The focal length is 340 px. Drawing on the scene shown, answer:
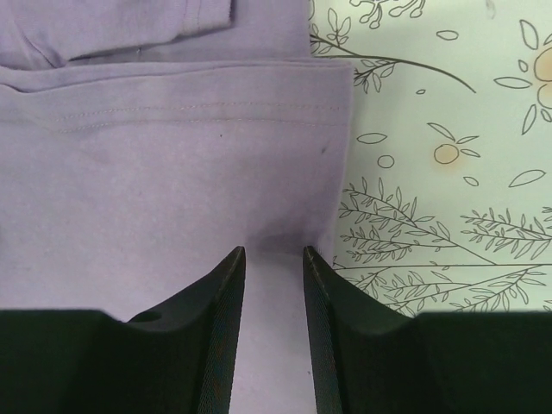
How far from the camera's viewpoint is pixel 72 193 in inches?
7.32

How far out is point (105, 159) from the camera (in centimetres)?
16.9

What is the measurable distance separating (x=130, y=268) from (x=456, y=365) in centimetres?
19.1

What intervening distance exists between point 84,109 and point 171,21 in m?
0.060

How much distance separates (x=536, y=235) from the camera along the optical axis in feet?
0.426

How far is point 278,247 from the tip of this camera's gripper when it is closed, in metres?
0.016

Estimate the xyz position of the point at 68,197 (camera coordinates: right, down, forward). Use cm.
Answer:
(-11.6, -0.7, 18.8)

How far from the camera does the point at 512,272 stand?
0.138 m

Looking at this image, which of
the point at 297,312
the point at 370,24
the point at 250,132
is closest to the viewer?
the point at 370,24

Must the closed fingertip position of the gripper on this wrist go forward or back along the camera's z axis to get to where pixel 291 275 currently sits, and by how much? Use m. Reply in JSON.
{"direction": "forward", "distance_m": 0.019}

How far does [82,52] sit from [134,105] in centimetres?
3.1

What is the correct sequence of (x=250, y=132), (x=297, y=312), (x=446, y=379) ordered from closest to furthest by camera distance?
1. (x=446, y=379)
2. (x=250, y=132)
3. (x=297, y=312)

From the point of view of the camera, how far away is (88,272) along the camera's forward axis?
20.6 cm

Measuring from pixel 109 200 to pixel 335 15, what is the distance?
0.462ft

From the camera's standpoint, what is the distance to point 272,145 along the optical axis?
14.4cm

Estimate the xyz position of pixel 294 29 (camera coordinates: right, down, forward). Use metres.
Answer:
(0.007, -0.069, 0.128)

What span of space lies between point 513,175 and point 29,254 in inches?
10.64

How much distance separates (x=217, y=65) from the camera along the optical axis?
133 mm

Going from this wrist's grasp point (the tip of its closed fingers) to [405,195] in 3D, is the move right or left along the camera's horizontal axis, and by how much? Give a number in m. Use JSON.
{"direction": "right", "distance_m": 0.055}

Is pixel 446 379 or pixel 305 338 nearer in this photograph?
pixel 446 379

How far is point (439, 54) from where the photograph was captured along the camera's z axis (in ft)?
0.388

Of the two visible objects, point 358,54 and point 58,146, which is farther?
point 58,146

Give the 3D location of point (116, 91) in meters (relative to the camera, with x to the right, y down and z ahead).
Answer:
(-0.069, -0.051, 0.145)

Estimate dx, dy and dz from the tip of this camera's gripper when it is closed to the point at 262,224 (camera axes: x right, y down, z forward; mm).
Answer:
(-5, -13, 11)

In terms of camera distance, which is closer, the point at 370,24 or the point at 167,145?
the point at 370,24

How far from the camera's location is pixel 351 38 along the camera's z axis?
125mm

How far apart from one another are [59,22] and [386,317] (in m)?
0.171
